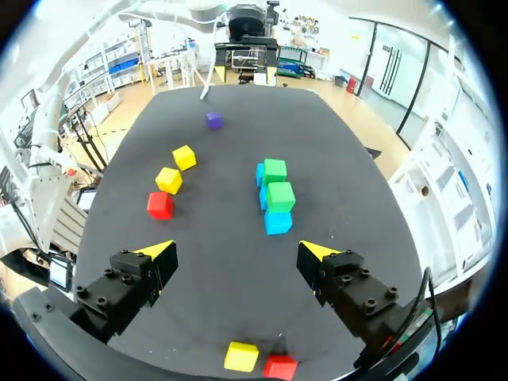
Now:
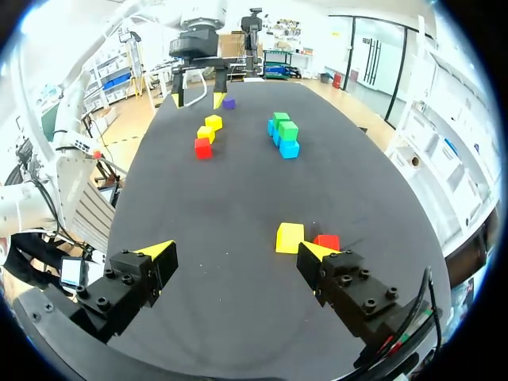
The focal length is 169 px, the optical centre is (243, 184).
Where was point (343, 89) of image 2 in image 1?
[357, 94]
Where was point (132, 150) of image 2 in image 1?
hidden
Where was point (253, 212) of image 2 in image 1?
[209, 313]
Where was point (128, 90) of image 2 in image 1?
[134, 76]
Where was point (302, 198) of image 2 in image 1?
[275, 302]
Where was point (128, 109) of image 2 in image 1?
[133, 95]
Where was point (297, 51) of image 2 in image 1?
[313, 50]
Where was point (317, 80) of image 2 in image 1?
[330, 82]
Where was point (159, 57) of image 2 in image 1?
[169, 43]
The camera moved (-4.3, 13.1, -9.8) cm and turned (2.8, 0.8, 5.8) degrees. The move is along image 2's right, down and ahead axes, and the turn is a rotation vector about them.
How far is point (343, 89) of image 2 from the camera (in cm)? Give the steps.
Match in image 1: (357, 94)
Lens distortion: too large to triangulate
Estimated depth ≈ 340.5 cm
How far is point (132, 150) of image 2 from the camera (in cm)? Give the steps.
Match in image 1: hidden, so can't triangulate
Estimated depth ≈ 161.1 cm
